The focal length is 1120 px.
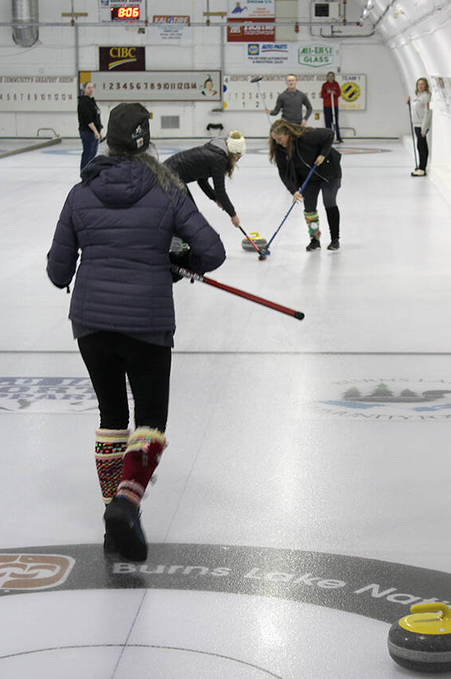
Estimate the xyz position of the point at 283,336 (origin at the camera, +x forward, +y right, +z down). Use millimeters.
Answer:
(7070, 368, -20)

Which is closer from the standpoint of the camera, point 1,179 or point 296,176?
point 296,176

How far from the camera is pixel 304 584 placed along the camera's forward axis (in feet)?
11.2

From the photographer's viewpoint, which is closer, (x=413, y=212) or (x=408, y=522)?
(x=408, y=522)

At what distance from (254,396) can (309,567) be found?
7.16ft

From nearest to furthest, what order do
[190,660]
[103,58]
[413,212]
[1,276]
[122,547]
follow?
[190,660] < [122,547] < [1,276] < [413,212] < [103,58]

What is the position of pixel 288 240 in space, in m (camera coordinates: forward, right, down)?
(11.26, 0.64, -0.99)

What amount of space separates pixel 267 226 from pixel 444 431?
7.38 metres

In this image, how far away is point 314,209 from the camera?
10.3 meters

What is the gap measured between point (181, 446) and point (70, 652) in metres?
1.89

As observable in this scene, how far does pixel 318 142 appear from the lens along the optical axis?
9842mm

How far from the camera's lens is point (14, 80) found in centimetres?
2824

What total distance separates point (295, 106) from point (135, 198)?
15239mm

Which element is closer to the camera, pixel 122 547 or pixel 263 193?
pixel 122 547

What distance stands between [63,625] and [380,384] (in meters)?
3.07

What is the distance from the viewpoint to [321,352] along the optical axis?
6613 millimetres

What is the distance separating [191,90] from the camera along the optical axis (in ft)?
91.6

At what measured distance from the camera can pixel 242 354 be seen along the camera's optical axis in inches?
259

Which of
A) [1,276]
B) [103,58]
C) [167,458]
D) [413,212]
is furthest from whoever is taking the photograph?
[103,58]

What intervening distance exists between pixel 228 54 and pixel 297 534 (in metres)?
25.2

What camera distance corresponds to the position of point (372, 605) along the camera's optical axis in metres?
3.25

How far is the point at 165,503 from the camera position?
13.6 ft

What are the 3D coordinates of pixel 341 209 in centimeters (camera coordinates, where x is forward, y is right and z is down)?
(1369, 142, -159)
